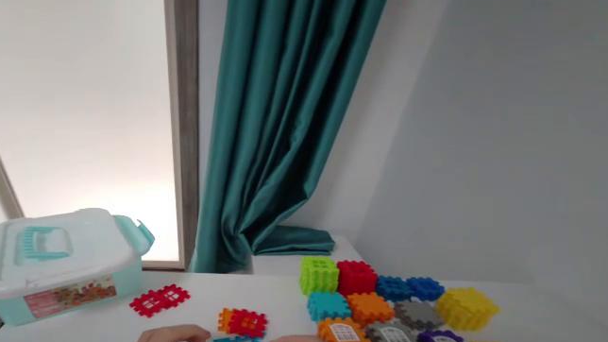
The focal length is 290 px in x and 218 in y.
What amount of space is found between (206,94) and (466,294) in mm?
901

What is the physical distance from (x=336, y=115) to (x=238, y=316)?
727 mm

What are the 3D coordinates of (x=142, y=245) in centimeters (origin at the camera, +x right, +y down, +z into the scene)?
(-24.2, 14.8, 39.4)

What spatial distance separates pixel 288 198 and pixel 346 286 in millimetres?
614

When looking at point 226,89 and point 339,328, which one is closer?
point 339,328

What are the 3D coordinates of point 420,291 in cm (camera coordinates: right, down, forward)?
(19.6, 27.7, 54.8)

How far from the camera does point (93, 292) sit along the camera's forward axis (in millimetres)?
358

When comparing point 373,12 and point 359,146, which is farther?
point 359,146

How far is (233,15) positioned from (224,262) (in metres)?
1.099

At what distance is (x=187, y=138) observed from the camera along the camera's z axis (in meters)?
0.971

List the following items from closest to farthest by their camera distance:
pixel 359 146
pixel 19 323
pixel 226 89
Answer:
pixel 19 323, pixel 226 89, pixel 359 146

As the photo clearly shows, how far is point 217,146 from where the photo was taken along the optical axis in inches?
33.57

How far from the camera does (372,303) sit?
45.8cm

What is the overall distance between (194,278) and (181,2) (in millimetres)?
923

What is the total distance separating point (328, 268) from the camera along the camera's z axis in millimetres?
486

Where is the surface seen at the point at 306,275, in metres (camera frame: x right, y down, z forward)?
(0.007, 0.230, 0.483)

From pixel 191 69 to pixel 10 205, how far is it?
1.087 meters

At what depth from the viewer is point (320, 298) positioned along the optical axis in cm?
45.1

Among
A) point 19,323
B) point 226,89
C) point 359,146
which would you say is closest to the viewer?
point 19,323

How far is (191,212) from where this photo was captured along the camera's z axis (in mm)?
1086

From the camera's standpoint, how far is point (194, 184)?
3.451 feet

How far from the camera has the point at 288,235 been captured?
109.8 centimetres

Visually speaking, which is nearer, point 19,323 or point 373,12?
point 19,323
